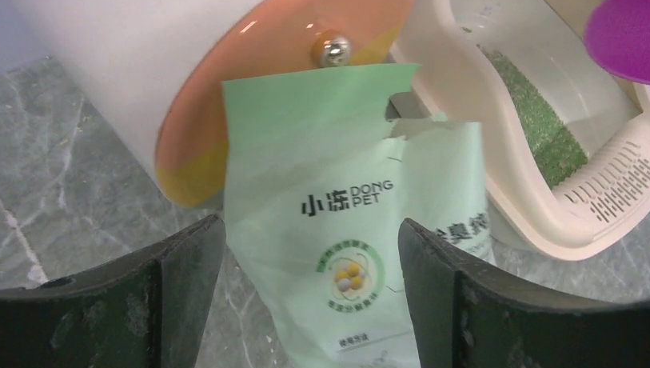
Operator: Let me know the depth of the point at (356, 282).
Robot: The estimated depth of the point at (356, 282) from the camera is 9.0 in.
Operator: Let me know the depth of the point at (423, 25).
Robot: The estimated depth of the point at (423, 25) from the camera is 13.4 in.
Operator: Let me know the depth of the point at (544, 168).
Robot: The estimated depth of the point at (544, 168) from the camera is 18.4 in.
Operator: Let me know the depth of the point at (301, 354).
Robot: The estimated depth of the point at (301, 354) from the camera is 8.8 in.
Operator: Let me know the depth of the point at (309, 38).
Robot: The estimated depth of the point at (309, 38) from the camera is 7.2 in.
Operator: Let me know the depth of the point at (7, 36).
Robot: The estimated depth of the point at (7, 36) from the camera is 13.1 in.
